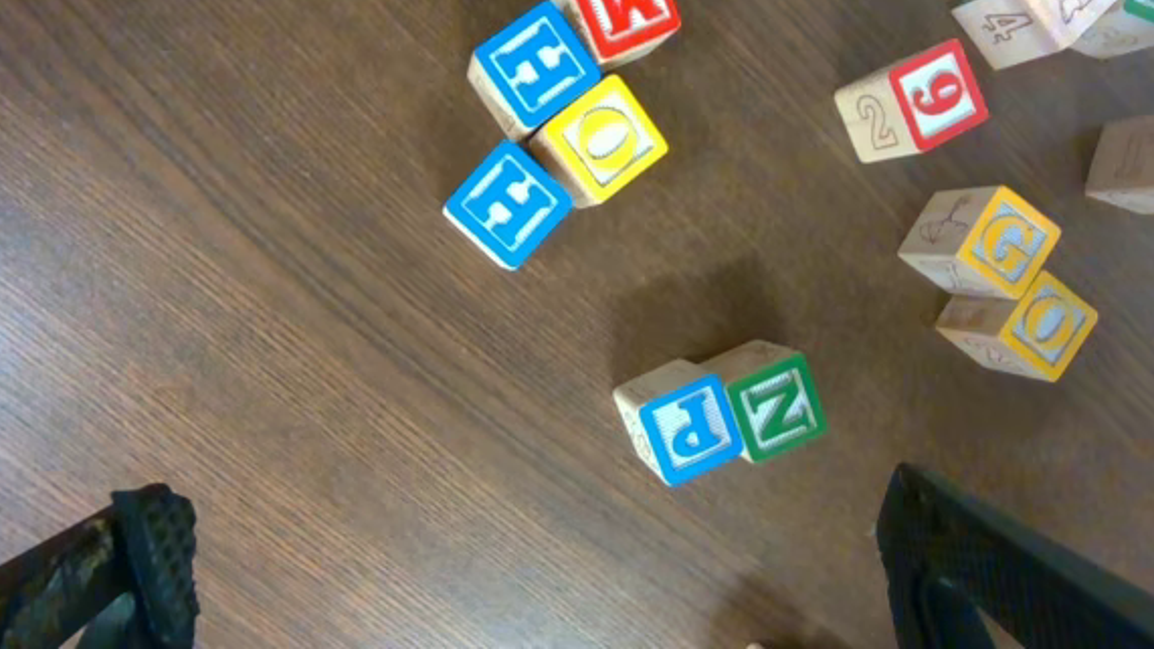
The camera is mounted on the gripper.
From where the picture was taken, the blue-faced cube seen at column 530, row 73 is about 8.0 in away.
The blue block seen at column 692, row 433 has a depth from the camera of 8.5 in.
In the real scene, the blue-faced cube seen at column 530, row 73 and the blue block seen at column 692, row 433 are separated by 5.0 in, point to point.
The width of the blue block seen at column 692, row 433 is 1.1 in.
